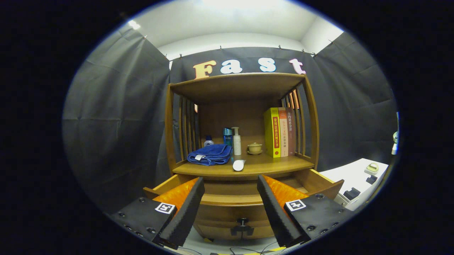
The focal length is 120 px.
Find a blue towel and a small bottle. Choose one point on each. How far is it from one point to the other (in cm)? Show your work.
Blue towel: pixel (216, 152), depth ≈ 51.9 cm
Small bottle: pixel (208, 140), depth ≈ 75.1 cm
Offset in the image plane ≈ 9.2 cm
Depth offset = 75.1 - 51.9 = 23.2 cm
Straight-line distance = sqrt(offset in the image plane^2 + depth offset^2) = sqrt(9.2^2 + 23.2^2) = 25.0 cm
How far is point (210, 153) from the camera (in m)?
0.506
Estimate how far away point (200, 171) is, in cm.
40.6
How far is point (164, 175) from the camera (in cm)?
91.7
